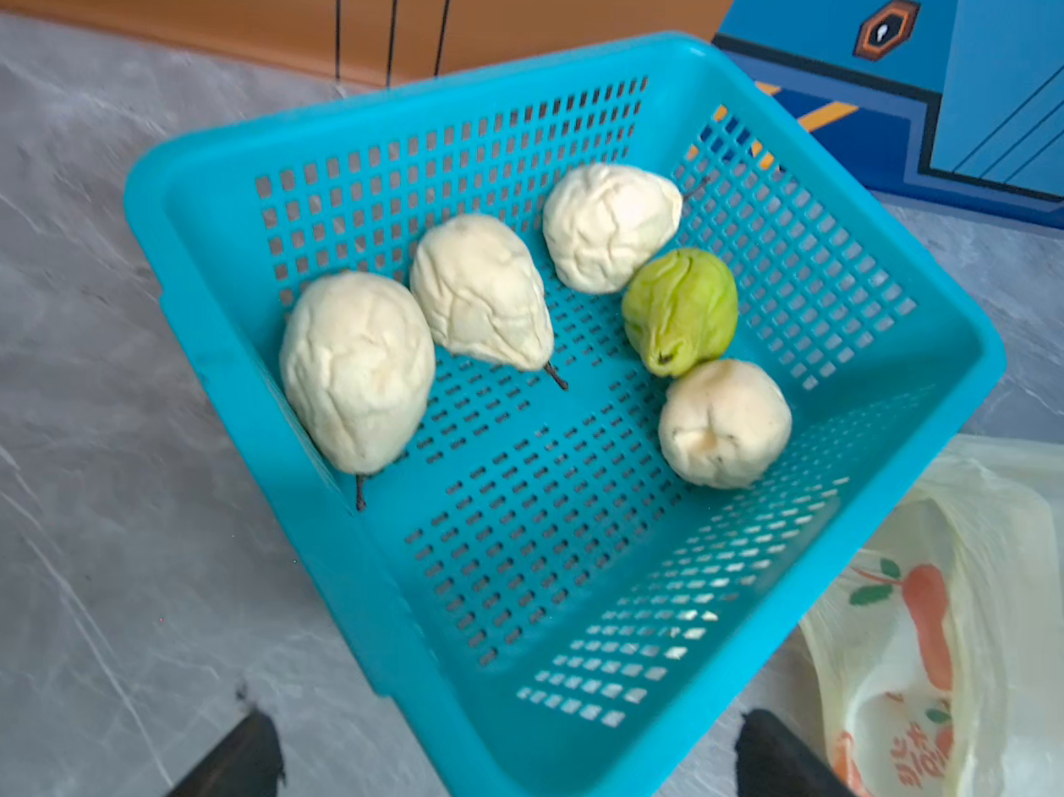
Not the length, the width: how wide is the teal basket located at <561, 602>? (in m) ~0.266 m
